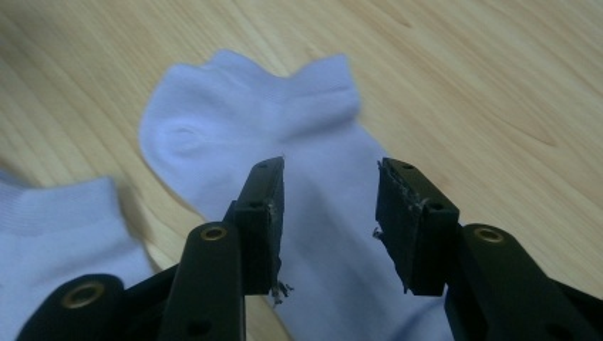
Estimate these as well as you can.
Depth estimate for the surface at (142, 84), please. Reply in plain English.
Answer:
From the lens, the surface at (142, 84) is about 14.8 centimeters away.
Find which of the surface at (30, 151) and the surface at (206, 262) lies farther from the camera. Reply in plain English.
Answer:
Between the surface at (206, 262) and the surface at (30, 151), the one that lies farther from the camera is the surface at (30, 151).
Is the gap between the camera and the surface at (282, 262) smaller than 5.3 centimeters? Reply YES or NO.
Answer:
NO
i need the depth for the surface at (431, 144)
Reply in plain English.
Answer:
The surface at (431, 144) appears at a camera distance of 15.1 centimeters.
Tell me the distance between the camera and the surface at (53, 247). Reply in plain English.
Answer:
The distance between the camera and the surface at (53, 247) comes out to 11.4 centimeters.
